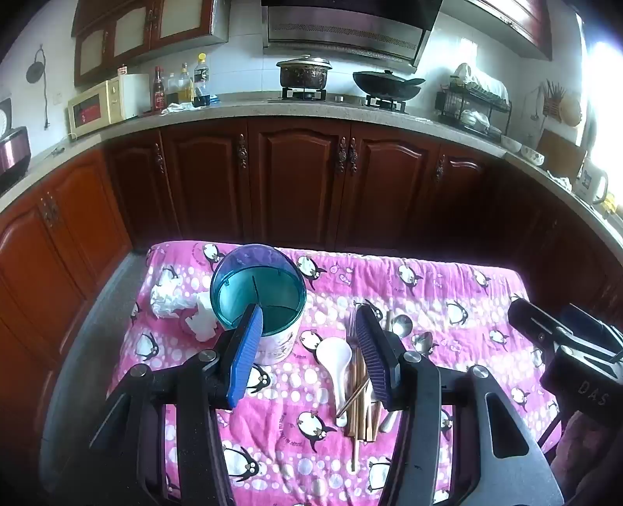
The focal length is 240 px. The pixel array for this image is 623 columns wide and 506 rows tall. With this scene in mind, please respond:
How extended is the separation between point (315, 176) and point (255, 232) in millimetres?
402

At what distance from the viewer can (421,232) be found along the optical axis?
1130 mm

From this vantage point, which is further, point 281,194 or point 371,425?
point 281,194

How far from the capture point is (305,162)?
92.6 centimetres

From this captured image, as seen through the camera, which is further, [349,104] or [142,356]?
[349,104]

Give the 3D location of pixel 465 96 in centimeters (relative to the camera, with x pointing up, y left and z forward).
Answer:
(90.5, -89.1, 95.5)

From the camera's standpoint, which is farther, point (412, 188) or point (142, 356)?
point (412, 188)

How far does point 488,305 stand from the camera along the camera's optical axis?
1.358 ft

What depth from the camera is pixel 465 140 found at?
807 millimetres

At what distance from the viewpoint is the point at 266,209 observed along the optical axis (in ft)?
3.475

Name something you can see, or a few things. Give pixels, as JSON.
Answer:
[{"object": "utensil holder", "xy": [258, 299]}]

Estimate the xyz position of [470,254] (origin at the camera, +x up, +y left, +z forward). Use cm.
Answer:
(-0.6, -92.3, 118.0)

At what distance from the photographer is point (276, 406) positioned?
0.279 m

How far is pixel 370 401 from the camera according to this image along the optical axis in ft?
0.953

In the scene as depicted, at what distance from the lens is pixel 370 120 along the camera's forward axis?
31.17 inches

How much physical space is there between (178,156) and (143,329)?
821 millimetres

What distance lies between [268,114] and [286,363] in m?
0.823

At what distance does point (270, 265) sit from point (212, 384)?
10.50 inches
